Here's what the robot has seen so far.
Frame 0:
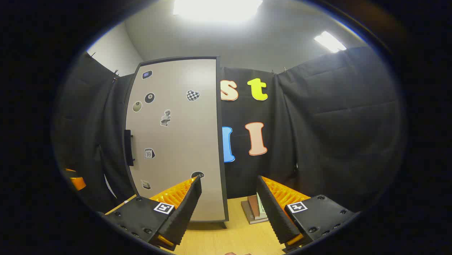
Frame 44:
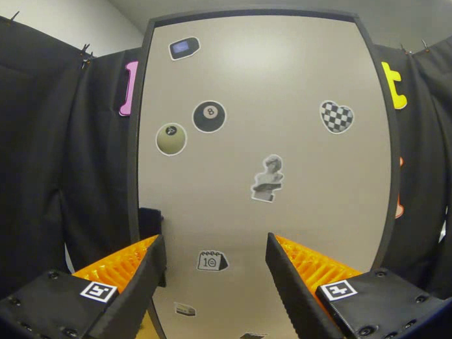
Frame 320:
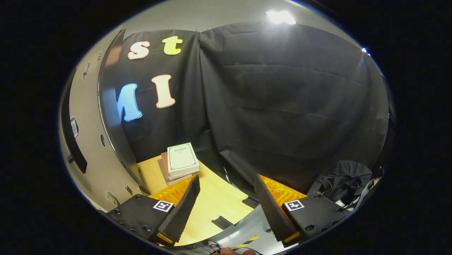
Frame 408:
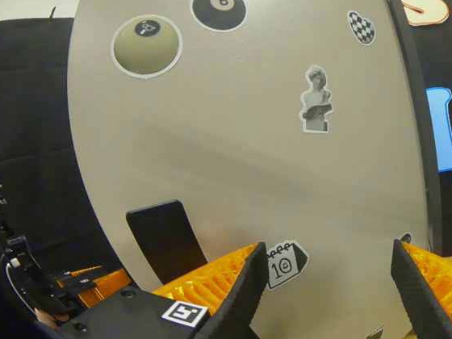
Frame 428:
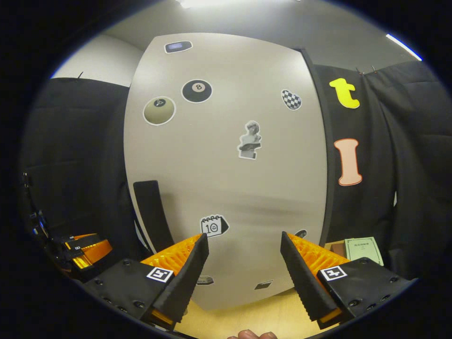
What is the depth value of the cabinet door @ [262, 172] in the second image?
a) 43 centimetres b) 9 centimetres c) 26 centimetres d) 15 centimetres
c) 26 centimetres
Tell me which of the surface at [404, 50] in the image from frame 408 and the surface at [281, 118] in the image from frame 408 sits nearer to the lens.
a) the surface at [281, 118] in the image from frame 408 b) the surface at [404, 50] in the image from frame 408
a) the surface at [281, 118] in the image from frame 408
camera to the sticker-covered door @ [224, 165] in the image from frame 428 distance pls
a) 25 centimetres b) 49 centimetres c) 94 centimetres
a) 25 centimetres
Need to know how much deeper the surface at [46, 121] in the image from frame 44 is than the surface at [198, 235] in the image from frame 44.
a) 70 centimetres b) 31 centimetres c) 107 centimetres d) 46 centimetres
d) 46 centimetres
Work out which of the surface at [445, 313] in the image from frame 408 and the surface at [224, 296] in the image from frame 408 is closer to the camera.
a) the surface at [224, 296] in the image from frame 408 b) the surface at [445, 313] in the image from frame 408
b) the surface at [445, 313] in the image from frame 408
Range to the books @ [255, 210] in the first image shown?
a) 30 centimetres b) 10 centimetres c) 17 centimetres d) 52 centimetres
d) 52 centimetres
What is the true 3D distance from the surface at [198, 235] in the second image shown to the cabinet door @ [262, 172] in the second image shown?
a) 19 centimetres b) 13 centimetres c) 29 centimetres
b) 13 centimetres
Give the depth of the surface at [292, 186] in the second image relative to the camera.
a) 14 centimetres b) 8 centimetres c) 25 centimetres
c) 25 centimetres
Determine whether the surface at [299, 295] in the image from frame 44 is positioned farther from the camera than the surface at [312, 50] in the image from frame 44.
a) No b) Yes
a) No
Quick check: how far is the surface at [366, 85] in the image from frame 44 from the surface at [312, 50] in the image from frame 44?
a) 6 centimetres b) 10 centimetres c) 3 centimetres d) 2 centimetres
b) 10 centimetres
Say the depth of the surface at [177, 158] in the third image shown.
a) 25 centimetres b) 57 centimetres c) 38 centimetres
b) 57 centimetres
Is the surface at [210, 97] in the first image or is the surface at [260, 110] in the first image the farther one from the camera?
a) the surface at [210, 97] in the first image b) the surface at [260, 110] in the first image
b) the surface at [260, 110] in the first image
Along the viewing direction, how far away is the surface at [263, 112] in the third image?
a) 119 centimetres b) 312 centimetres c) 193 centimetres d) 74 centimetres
d) 74 centimetres
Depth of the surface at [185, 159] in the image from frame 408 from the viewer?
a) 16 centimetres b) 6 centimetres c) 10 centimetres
a) 16 centimetres
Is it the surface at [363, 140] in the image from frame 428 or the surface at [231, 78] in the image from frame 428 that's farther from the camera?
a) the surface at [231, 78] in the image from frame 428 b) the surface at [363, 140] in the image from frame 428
b) the surface at [363, 140] in the image from frame 428
